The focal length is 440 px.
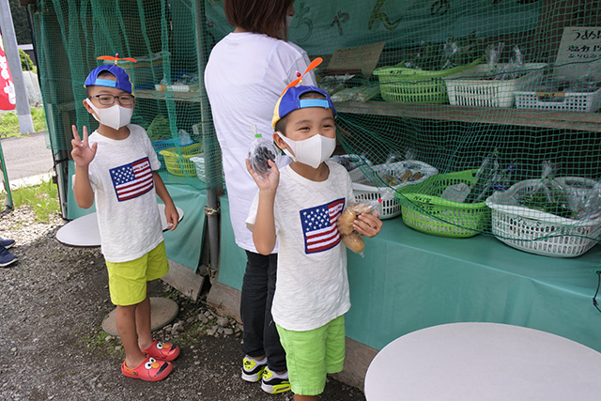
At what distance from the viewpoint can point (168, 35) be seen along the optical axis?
313 centimetres

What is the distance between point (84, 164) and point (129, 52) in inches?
60.1

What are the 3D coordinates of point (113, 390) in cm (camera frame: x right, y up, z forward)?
(-104, -106, 246)

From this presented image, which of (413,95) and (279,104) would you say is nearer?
(279,104)

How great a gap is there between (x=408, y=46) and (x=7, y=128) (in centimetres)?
1253

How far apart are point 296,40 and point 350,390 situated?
7.16ft

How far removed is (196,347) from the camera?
2.78 m

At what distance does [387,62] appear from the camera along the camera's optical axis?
94.1 inches

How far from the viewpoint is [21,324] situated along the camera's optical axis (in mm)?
3131

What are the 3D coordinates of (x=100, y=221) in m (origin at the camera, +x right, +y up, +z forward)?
(-1.02, -0.10, 2.24)

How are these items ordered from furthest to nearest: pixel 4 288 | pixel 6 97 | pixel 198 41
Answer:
pixel 6 97 > pixel 4 288 > pixel 198 41

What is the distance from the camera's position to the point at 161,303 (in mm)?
3244

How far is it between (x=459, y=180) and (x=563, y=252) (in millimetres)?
602

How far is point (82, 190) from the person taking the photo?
6.52ft

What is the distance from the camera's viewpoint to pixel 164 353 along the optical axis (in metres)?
2.64

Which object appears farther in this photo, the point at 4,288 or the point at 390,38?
the point at 4,288

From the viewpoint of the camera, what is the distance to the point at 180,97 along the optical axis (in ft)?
9.89

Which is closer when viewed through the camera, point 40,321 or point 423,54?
point 423,54

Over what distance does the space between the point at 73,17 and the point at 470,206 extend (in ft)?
11.3

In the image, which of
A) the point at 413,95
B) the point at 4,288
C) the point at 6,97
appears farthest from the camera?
the point at 6,97

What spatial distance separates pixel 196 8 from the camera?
2.67 meters

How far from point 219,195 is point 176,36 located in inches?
46.0

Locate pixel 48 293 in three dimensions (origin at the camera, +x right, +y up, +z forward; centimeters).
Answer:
(-202, -75, 353)
